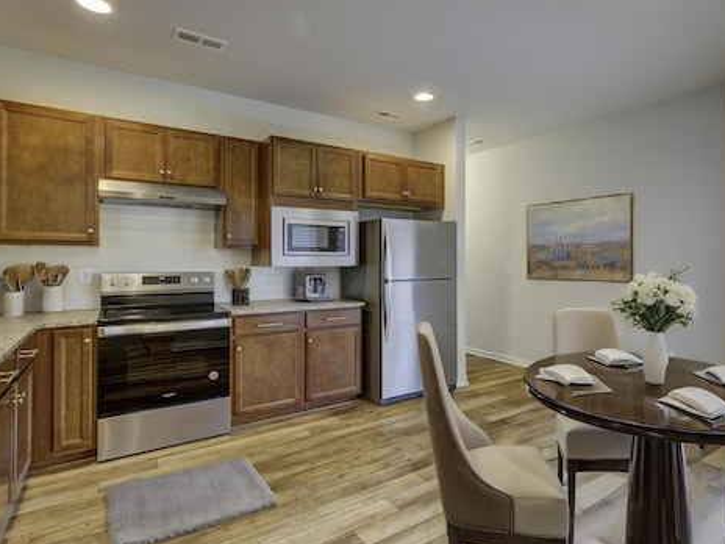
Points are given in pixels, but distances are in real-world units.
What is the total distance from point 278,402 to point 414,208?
2.33 metres

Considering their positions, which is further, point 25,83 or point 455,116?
point 455,116

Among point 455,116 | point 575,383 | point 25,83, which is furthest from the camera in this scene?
point 455,116

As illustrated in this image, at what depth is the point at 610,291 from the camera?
403cm

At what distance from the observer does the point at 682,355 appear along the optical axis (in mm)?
3521

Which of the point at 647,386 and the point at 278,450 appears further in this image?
the point at 278,450

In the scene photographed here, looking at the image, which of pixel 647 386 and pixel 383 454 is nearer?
pixel 647 386

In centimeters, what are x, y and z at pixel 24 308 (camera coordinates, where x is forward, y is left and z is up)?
(309, 229, -24)

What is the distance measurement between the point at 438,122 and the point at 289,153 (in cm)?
170

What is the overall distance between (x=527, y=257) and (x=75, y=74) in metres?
4.52

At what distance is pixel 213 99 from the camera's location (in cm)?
370

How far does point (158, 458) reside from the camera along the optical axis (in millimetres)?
2911

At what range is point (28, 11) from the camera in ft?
8.31

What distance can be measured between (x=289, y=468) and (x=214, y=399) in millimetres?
828

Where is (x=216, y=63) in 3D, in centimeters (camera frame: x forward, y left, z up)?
(314, 105, 153)

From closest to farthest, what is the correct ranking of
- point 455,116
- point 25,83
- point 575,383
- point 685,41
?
point 575,383
point 685,41
point 25,83
point 455,116

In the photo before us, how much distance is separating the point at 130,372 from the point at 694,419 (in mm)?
3039

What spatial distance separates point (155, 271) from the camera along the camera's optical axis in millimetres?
3475

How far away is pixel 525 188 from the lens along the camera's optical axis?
16.0ft

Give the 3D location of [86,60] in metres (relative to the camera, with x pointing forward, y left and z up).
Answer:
(3.15, 1.96, 1.53)

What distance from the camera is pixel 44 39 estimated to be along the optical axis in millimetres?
2865

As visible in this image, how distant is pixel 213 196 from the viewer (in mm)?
3385

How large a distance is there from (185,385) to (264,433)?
0.68 metres
